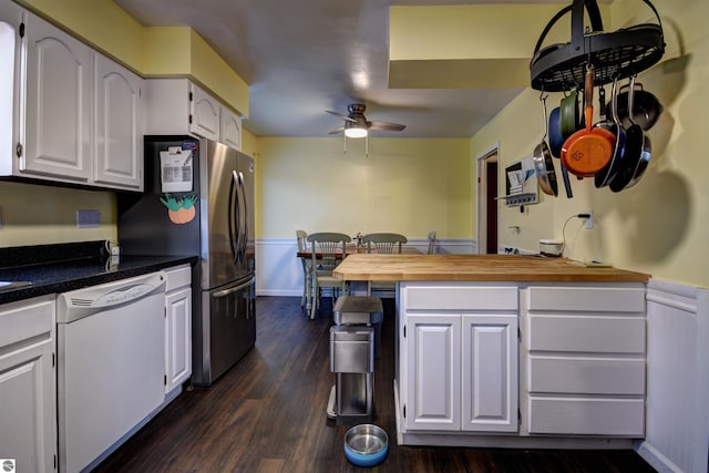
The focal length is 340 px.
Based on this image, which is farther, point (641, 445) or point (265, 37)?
point (265, 37)

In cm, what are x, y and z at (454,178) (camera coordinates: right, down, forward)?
(148, -85, 500)

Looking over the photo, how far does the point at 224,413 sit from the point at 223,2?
2.41 meters

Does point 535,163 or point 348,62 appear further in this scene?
point 348,62

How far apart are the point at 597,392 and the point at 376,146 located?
4.04 meters

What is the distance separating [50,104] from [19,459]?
150 cm

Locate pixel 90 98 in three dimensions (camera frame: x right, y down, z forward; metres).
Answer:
(-1.44, -0.75, 1.84)

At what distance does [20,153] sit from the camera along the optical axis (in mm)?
1487

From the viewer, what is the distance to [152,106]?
2.30 meters

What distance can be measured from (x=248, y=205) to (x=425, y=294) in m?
1.84

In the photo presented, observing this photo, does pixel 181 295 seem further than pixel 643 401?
Yes

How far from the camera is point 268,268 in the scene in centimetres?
508

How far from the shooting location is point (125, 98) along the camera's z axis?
2109 mm

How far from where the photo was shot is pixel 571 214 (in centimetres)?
226

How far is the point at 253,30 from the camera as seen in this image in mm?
2227

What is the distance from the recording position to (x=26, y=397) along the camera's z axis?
121cm

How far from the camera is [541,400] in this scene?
5.41ft

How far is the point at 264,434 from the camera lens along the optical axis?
1828 millimetres

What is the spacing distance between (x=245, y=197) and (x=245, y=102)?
0.96 meters

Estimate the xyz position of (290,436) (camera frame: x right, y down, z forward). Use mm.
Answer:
(-341, 1073, 1810)

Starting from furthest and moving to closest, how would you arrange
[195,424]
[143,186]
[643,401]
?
[143,186] > [195,424] > [643,401]

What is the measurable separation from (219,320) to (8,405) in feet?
4.25

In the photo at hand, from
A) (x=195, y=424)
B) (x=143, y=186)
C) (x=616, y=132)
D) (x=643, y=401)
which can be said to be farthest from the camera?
(x=143, y=186)
